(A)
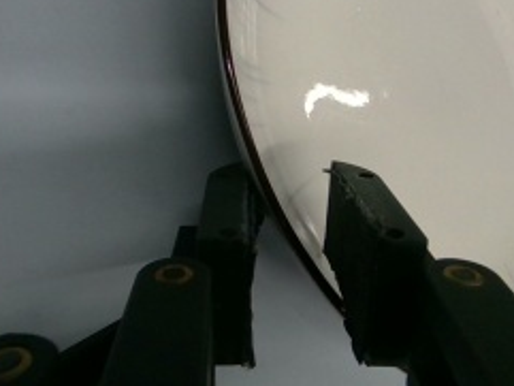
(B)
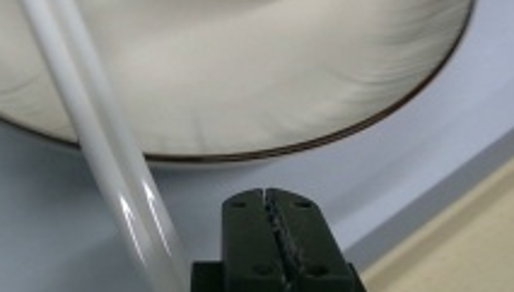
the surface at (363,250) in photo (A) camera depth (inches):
3.0
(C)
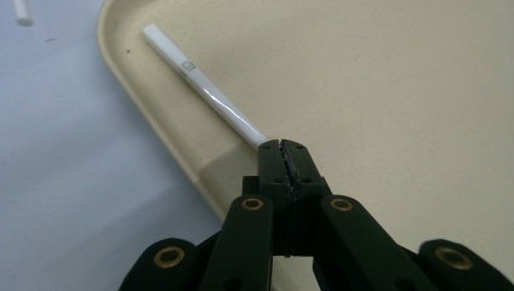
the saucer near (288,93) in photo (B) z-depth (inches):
6.2
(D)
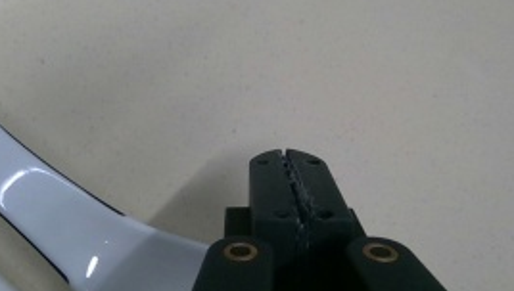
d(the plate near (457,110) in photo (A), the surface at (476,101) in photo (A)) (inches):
0.5
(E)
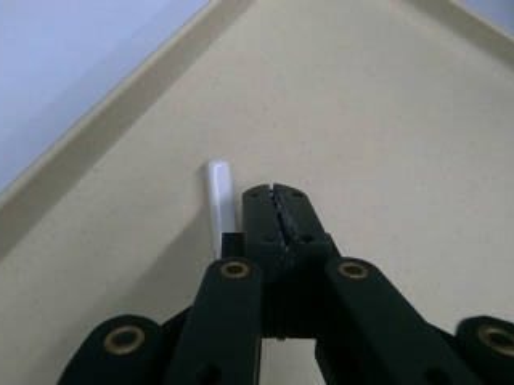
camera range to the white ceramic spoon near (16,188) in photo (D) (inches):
4.3
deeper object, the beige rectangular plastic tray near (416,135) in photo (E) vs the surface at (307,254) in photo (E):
beige rectangular plastic tray near (416,135) in photo (E)
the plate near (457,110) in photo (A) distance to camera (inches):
6.1
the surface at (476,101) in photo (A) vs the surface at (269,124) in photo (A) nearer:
surface at (269,124) in photo (A)
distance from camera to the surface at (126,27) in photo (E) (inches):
5.5
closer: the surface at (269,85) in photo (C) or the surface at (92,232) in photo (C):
surface at (92,232) in photo (C)
